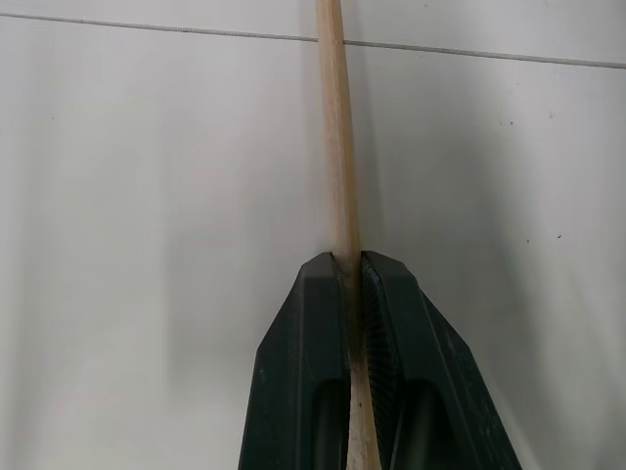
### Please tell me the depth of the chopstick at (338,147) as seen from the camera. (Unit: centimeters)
10

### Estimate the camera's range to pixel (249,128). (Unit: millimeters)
111

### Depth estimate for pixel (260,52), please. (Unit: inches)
5

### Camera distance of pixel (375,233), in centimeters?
10

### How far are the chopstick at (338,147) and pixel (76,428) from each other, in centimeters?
9

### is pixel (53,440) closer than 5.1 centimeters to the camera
nope

